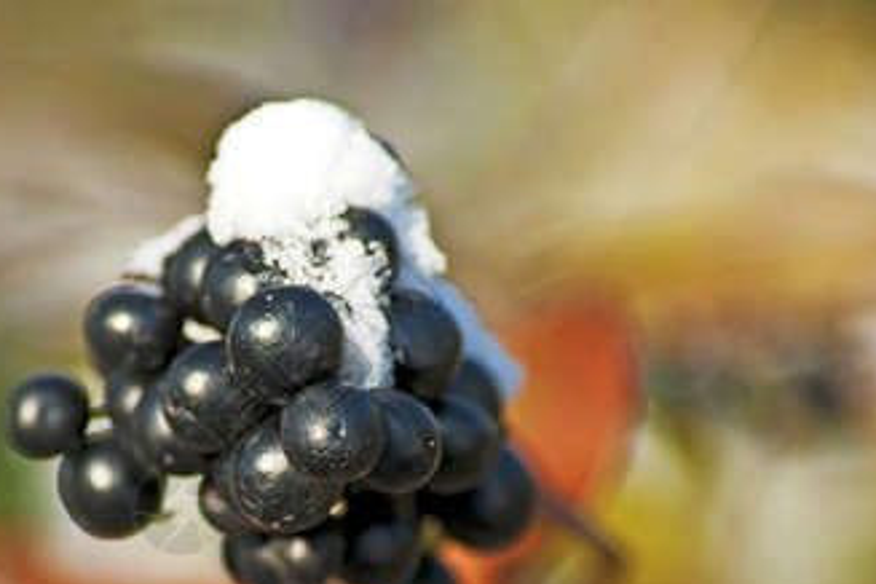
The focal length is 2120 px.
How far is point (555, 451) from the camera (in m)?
0.186
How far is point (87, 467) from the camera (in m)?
0.127
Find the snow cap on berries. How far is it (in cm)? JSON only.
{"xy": [309, 226], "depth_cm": 12.1}
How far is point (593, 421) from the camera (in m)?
0.187
